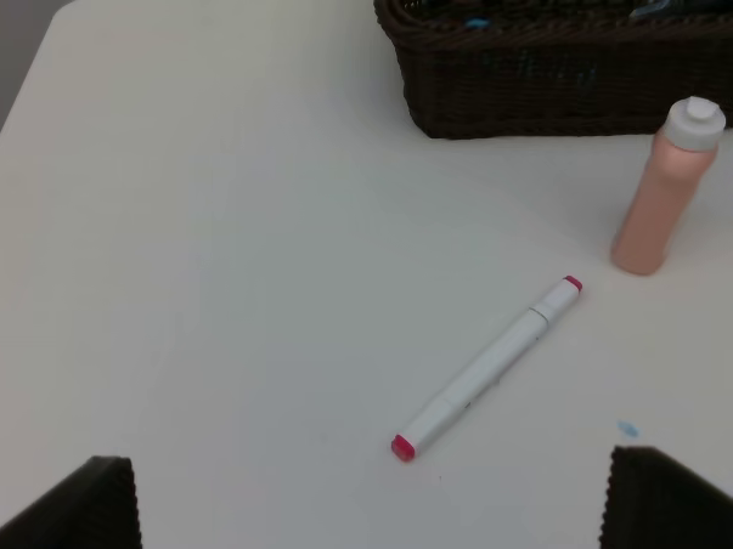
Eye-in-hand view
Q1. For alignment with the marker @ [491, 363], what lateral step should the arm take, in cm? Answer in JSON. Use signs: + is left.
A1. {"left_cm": -7.9}

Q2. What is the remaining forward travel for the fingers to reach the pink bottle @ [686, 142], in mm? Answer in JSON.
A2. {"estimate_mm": 293}

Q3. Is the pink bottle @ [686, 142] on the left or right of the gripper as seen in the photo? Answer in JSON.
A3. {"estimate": "right"}

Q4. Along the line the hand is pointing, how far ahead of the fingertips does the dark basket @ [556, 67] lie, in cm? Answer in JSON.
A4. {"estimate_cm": 38.8}

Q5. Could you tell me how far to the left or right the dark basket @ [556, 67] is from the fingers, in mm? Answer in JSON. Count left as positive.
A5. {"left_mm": -129}

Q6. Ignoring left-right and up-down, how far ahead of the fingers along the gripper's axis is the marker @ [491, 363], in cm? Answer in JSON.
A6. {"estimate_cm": 26.9}

